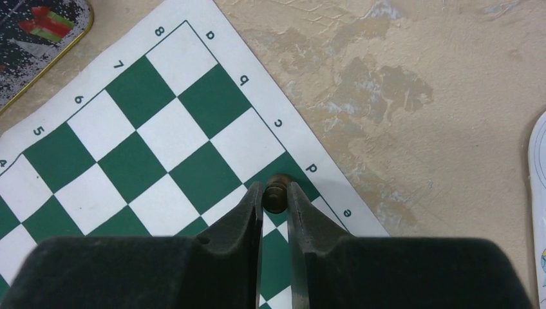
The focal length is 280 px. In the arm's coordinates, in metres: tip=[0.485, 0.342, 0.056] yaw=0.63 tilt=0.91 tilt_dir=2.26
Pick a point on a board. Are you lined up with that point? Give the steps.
Board: at (173, 125)
Spot straight below the gripper: (275, 187)
Gap right in the picture ≈ -0.073 m
Gap up in the picture ≈ 0.039 m
Picture right, in the arm's axes = (cos(yaw), sin(yaw)) = (cos(0.63), sin(0.63)) = (0.808, 0.589)
Picture up, in the arm's axes = (-sin(yaw), cos(yaw)) = (-0.589, 0.808)
Move = gap right · picture right + gap up · picture up = -0.073 · (0.808, 0.589) + 0.039 · (-0.589, 0.808) = (-0.082, -0.011) m
Target = tip + move = (0.485, 0.342) + (-0.082, -0.011) = (0.403, 0.331) m
Length of the move = √((-0.082)² + (-0.011)²) = 0.083 m
Lined up (within 0.02 m)? 0.083 ≥ 0.02, so no
